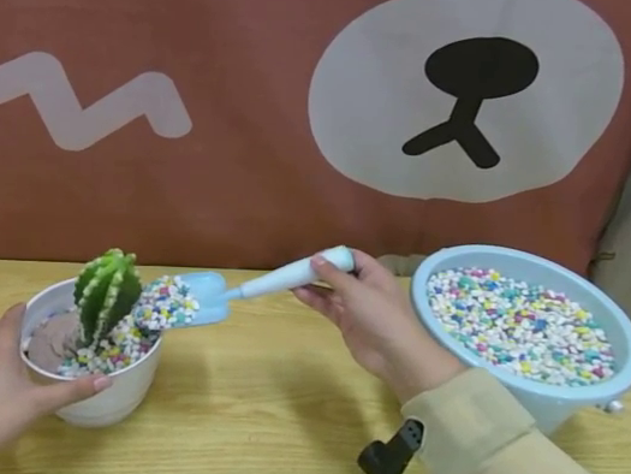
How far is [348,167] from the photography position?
2.134 feet

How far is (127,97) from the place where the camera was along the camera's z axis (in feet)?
1.797

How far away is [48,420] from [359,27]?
1.690 ft

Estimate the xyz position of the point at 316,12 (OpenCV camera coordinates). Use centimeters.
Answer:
(0.1, -23.7, 53.0)

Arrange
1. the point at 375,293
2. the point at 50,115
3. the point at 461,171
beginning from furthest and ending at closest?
the point at 461,171, the point at 50,115, the point at 375,293

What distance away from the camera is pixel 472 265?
24.21 inches

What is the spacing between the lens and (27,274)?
67.4 cm

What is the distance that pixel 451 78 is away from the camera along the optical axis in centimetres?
59.2

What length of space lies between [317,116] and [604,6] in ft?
0.950

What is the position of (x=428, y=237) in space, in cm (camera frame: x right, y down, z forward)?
(14.6, 0.0, 77.4)

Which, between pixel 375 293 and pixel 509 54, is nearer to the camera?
pixel 375 293

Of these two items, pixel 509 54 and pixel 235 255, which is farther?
pixel 235 255

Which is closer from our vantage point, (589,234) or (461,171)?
(461,171)

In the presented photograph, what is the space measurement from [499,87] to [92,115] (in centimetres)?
41.9

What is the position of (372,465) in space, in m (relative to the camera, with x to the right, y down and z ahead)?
(0.040, 0.186, 0.439)

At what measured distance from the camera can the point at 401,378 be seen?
43.7 cm

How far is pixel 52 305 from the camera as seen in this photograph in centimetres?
52.2

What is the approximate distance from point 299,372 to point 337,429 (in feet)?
0.254

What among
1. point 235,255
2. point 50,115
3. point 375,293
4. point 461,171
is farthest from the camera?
point 235,255

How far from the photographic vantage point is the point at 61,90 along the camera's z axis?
529mm

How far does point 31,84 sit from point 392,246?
1.606ft

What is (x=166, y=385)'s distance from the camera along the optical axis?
58.3 centimetres

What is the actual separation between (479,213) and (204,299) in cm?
38.8
